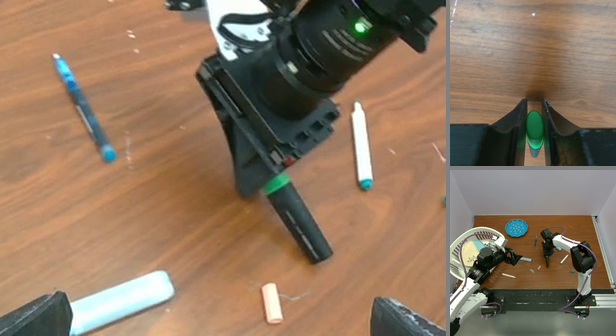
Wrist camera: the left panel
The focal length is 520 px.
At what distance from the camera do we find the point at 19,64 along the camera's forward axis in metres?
0.482

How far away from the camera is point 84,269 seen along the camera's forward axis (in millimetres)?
392

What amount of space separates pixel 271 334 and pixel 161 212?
134 millimetres

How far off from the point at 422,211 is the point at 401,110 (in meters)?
0.131

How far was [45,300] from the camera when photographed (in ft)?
0.437

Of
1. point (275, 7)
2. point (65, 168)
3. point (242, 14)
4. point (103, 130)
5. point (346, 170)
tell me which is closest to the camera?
point (275, 7)

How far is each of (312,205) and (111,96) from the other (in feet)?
0.690

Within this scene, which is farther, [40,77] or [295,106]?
[40,77]

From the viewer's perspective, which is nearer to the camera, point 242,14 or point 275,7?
point 275,7

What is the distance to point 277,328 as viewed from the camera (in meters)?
0.404

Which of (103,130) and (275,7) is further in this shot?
(103,130)

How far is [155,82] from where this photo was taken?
1.680 ft

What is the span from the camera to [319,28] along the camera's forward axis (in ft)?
1.042

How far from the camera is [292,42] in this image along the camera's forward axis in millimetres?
337

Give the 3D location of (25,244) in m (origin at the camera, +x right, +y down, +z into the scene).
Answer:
(-0.148, 0.058, 0.391)

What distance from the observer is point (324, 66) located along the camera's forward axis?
13.02 inches

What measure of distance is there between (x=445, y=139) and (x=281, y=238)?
255 millimetres

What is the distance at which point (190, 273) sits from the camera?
412mm

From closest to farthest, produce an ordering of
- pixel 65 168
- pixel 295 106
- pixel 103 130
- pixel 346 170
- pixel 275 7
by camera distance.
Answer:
pixel 275 7 → pixel 295 106 → pixel 65 168 → pixel 103 130 → pixel 346 170

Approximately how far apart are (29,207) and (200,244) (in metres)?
0.137

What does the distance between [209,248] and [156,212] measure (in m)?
0.054

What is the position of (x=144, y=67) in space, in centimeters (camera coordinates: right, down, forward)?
(-7.6, -9.6, 51.9)

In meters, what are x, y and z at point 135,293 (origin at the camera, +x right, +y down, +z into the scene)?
(-0.065, 0.093, 0.377)
